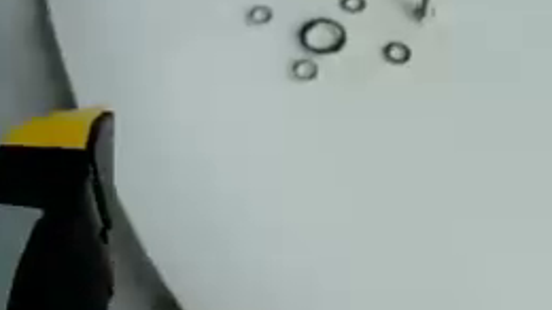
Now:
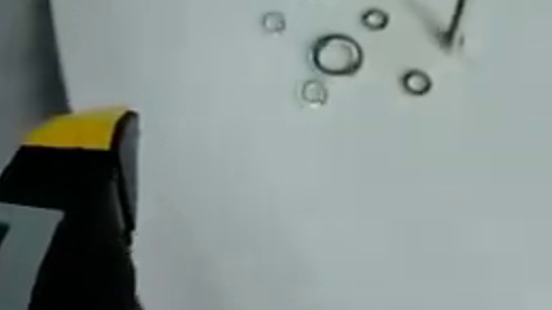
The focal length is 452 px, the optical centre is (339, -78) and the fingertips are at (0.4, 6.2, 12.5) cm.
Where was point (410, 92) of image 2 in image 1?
[392, 61]
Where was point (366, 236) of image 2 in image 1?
[367, 192]
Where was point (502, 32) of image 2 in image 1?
[472, 4]
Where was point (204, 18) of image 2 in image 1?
[196, 14]
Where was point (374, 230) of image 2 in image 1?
[374, 185]
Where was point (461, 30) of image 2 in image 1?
[432, 3]
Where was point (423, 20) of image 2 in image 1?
out of view
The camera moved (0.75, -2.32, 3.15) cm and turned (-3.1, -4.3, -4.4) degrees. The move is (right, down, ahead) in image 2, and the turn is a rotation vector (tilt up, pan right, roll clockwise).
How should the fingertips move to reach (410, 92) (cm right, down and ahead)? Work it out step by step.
Same point in image 1: (392, 61)
Lens distortion: too large to triangulate
Depth ≈ 26.3 cm
Right of the camera ≈ 4.4 cm
Down from the camera ≈ 10.5 cm
From the fingertips = (right, down, depth) - fingertips = (4.4, 10.5, 26.3) - (0.4, 6.2, 12.5) = (4.0, 4.3, 13.8) cm
Between the fingers? no
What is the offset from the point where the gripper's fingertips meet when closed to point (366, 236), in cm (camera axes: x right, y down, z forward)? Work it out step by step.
Same point in image 1: (367, 192)
Lens distortion: too large to triangulate
Depth ≈ 19.3 cm
Right of the camera ≈ 1.4 cm
Down from the camera ≈ 16.3 cm
From the fingertips = (right, down, depth) - fingertips = (1.4, 16.3, 19.3) - (0.4, 6.2, 12.5) = (1.0, 10.1, 6.8) cm
Between the fingers? no
